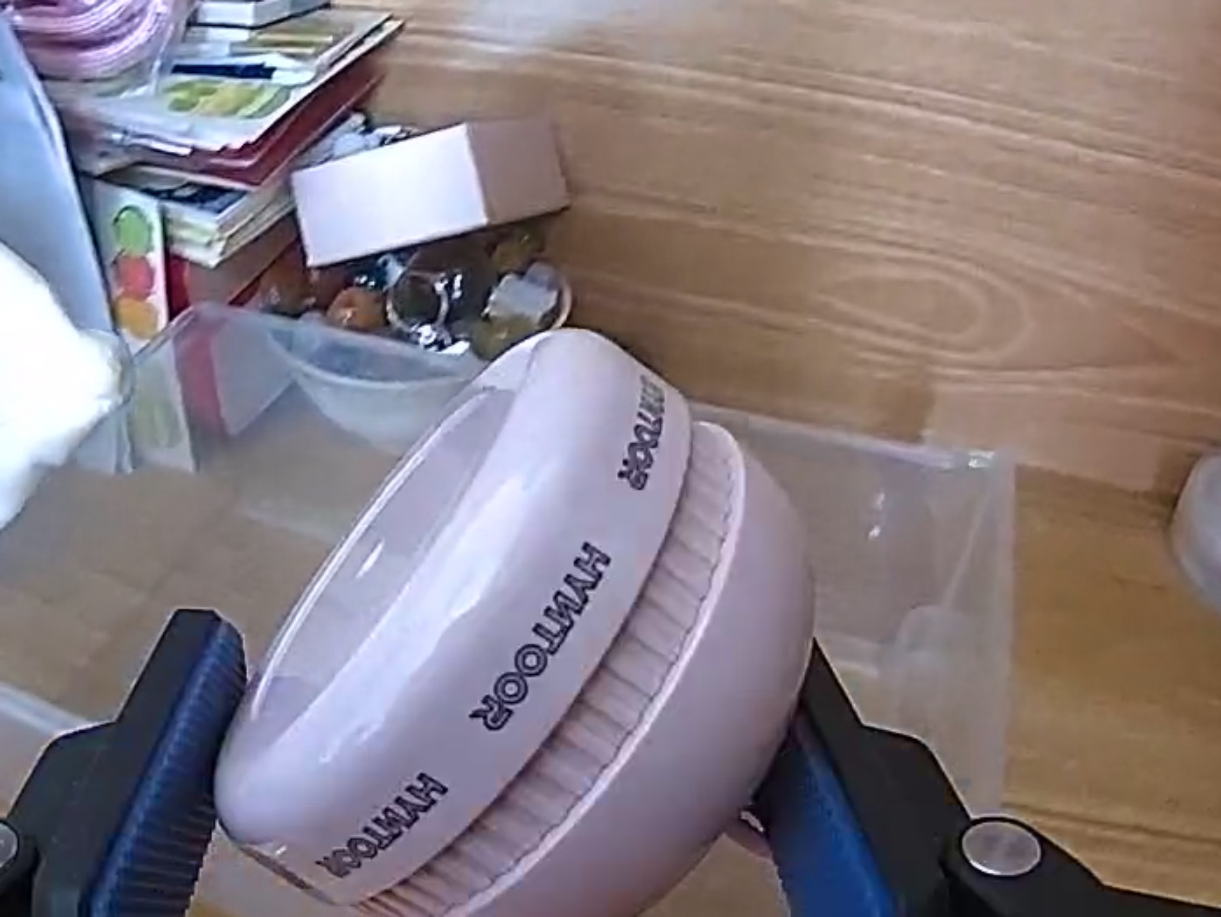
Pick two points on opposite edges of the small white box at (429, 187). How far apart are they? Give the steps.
True span ≈ 9.6 cm
Edges: (299, 220), (559, 155)
Span in pixels = sqrt((559 - 299)^2 + (220 - 155)^2) = 268 px
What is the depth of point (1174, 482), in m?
0.356
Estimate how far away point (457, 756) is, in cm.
7.8
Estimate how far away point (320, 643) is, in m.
0.092
